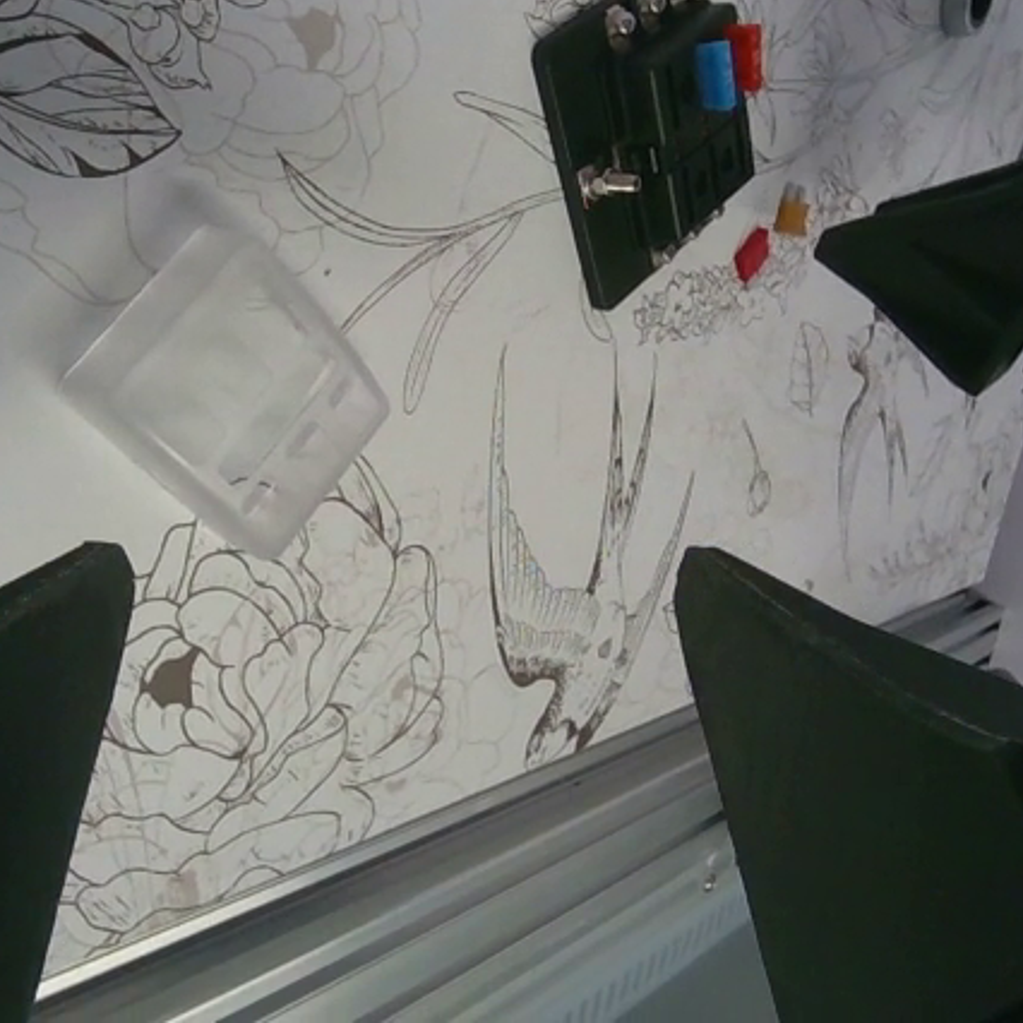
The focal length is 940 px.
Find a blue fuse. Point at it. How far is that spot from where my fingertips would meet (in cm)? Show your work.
Where the fingertips would meet: at (372, 563), depth ≈ 15.0 cm
Blue fuse: at (712, 61), depth ≈ 26.4 cm
Ahead = object depth − fingertip depth = 26.4 − 15.0 = 11.4 cm
Right of the fingertips ≈ 9.1 cm
Down from the fingertips ≈ -12.8 cm
Straight-line distance = √(ahead² + right² + down²) = √(11.4² + 9.1² + (-12.8)²) = 19.4 cm
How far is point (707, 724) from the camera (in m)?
0.136
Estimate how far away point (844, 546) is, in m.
0.494
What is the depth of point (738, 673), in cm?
12.2
